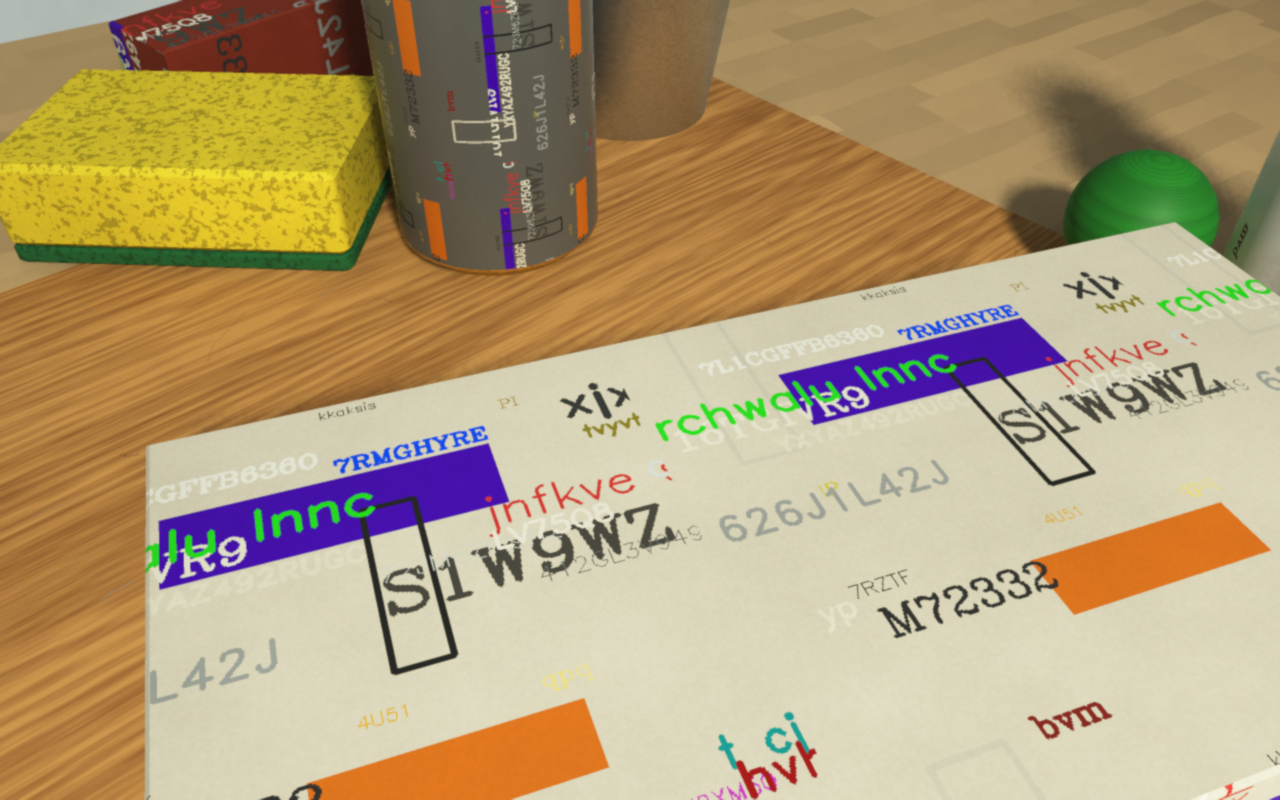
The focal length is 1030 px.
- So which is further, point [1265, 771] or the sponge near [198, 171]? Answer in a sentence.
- The sponge near [198, 171] lies farther out.
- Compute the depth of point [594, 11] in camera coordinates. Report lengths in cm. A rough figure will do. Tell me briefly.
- 36 centimeters from the camera.
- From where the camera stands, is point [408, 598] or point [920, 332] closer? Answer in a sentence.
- Point [408, 598] is nearer.
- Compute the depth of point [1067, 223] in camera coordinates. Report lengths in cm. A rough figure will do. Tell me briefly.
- 31 centimeters, roughly.
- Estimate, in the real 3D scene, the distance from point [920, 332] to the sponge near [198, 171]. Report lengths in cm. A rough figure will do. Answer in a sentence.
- My estimate is 22 centimeters.
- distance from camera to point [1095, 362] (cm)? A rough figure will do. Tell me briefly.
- Roughly 19 centimeters from the viewpoint.
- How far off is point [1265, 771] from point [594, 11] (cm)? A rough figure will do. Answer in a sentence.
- It comes to 30 centimeters.
